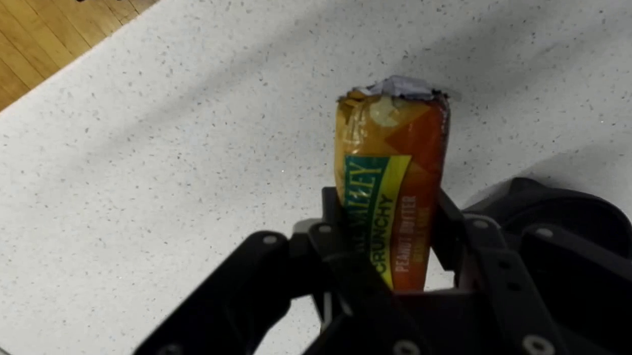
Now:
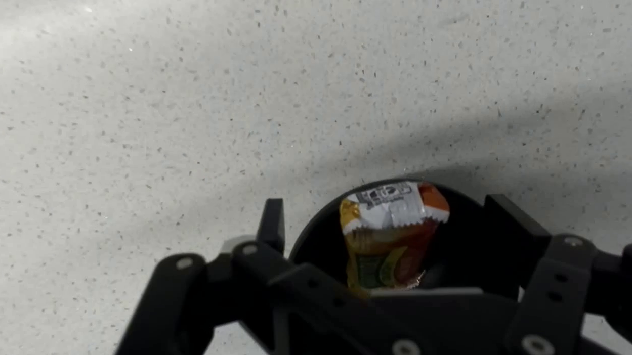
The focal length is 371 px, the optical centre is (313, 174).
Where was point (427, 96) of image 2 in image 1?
[530, 111]
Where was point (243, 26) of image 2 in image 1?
hidden
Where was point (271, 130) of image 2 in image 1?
hidden
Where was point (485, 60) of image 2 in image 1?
[575, 71]
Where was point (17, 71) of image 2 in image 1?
[216, 179]
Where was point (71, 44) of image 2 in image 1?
[251, 150]
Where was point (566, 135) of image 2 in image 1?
out of view
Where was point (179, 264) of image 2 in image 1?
on the gripper
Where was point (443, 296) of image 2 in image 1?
on the gripper
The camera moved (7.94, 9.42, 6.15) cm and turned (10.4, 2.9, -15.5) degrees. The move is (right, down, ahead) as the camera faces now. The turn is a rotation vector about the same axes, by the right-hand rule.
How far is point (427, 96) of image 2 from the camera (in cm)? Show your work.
In image 1: (530, 111)
Lens distortion: small
With the camera's turn undone = (530, 111) rotated by (-10.4, -2.9, 15.5) degrees = (505, 235)
Disparity in y = 235 - 96 = 139 px
Pixels from centre = 235 - 174 = 61 px
Depth = (focal length * move down - pixels from centre * move ahead) / disparity = (371 * 9.42 - 61 * 6.15) / 139 = (3494.82 - 375.15) / 139 = 3119.67 / 139 = 22.4 cm
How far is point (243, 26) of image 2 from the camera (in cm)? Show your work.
In image 1: hidden, so can't triangulate
Depth by eye ~ 21.4 cm
